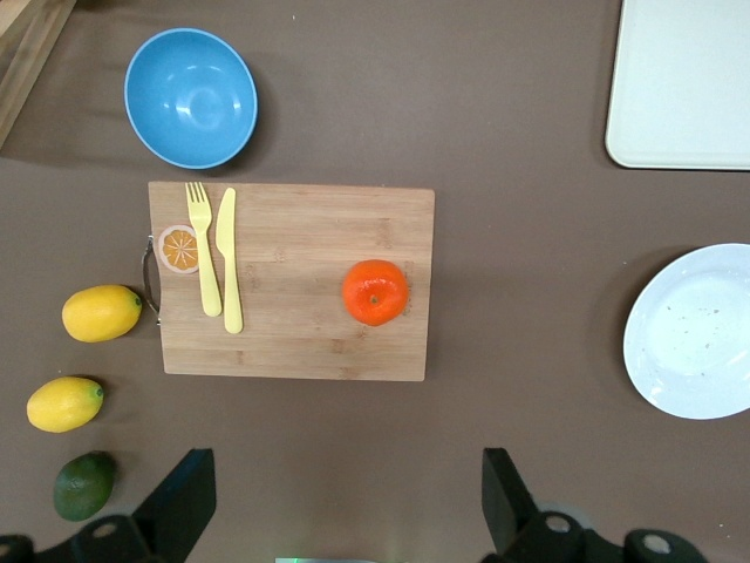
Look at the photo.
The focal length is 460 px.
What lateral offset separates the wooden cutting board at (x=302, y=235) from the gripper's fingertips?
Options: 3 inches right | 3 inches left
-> 3 inches left
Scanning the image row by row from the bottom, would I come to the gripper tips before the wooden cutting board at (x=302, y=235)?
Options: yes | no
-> yes
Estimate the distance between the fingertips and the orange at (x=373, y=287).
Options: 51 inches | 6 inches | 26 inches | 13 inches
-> 13 inches
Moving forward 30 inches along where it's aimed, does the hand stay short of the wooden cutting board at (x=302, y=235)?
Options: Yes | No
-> No
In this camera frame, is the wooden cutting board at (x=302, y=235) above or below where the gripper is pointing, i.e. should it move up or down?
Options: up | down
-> up
